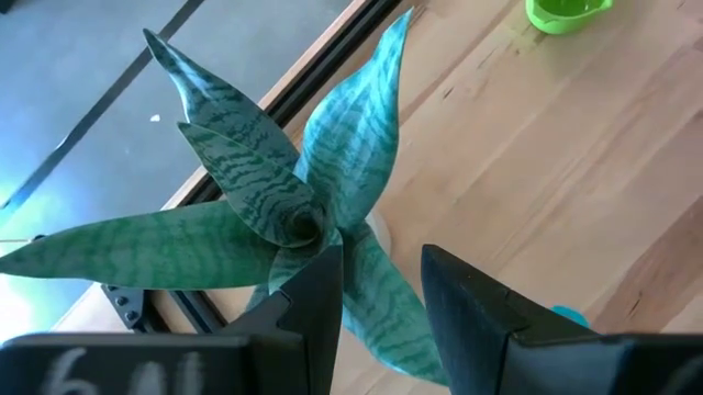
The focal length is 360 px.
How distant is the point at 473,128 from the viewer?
0.331m

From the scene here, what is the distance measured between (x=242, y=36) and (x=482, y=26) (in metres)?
1.385

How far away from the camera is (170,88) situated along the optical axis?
153.8 centimetres

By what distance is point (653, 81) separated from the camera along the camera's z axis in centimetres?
30.1

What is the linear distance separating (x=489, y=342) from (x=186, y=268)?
16.8cm

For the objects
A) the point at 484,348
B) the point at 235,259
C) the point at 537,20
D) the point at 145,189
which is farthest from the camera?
the point at 145,189

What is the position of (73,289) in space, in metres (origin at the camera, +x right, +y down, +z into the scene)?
(-1.192, 0.376, 1.493)

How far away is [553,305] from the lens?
11.40 inches

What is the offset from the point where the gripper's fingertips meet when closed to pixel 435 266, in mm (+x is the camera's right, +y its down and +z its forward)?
(11, -2, -18)

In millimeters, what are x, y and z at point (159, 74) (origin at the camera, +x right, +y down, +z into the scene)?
(-864, -564, 1571)

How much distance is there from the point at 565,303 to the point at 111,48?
208.8 centimetres

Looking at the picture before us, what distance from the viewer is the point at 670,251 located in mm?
276

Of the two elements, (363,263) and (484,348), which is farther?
(363,263)

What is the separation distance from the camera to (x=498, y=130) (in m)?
0.326

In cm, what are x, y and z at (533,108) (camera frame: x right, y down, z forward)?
(16.3, -8.4, 32.2)

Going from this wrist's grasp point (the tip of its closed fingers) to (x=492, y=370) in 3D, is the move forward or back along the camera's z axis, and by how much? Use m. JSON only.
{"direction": "back", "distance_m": 0.045}

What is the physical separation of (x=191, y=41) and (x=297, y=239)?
1.666 meters

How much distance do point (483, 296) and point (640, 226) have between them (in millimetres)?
296

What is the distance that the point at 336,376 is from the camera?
32.1 cm

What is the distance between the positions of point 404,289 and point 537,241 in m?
0.205

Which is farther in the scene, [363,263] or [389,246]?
[389,246]

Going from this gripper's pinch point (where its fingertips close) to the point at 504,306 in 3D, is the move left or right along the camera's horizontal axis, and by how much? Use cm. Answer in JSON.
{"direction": "right", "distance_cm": 1.9}

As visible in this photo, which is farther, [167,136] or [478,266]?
[167,136]

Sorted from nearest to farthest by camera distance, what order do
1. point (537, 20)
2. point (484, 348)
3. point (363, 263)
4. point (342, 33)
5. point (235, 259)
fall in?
point (484, 348) < point (363, 263) < point (235, 259) < point (537, 20) < point (342, 33)

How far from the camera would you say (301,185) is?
20.4 centimetres

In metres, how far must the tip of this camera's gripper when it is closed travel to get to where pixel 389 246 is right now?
0.215

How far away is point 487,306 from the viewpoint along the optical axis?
0.068 metres
